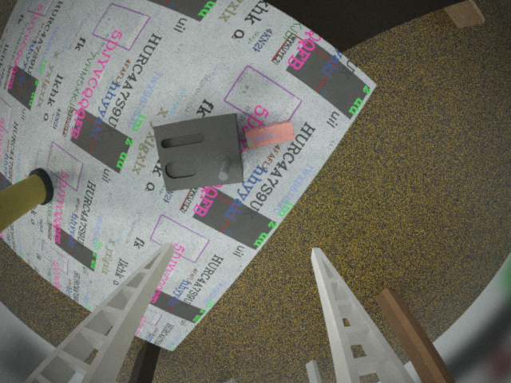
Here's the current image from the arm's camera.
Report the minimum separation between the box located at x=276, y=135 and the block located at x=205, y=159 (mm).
9 mm
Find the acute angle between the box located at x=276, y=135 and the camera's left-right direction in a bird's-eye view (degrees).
13°
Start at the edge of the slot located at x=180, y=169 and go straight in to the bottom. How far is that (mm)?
8 mm
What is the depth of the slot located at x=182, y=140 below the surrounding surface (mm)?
11 mm
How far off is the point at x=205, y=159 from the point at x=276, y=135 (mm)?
114 mm
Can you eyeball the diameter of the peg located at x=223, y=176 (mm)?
10 mm
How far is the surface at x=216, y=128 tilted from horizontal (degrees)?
0°
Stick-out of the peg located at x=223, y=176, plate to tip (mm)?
60 mm
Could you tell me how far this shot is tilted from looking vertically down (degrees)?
21°
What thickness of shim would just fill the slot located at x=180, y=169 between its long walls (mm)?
26 mm
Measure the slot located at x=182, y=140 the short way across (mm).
13 mm
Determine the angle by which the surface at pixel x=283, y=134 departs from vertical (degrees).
90°
